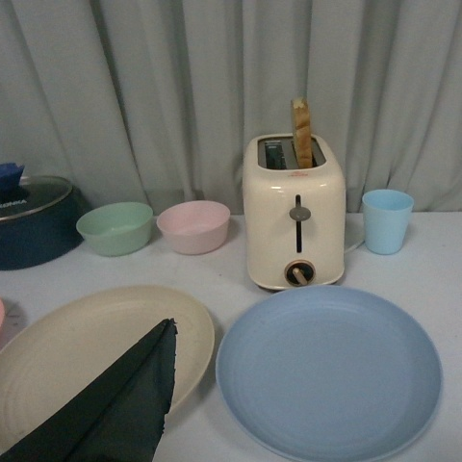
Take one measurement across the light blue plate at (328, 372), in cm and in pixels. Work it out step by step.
Real size ≈ 21.8 cm
Edge pixels: (217, 373), (441, 373)
Size in the image = 441 - 217 = 224 px
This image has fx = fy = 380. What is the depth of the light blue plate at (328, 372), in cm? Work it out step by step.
Depth = focal length × real size / size in the image = 380 × 21.8 / 224 = 37.0 cm
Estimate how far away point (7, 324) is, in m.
0.493
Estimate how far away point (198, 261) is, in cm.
60.1
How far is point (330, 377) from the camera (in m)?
0.395
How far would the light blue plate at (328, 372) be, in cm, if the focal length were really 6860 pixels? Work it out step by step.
Depth = focal length × real size / size in the image = 6860 × 21.8 / 224 = 667.6 cm
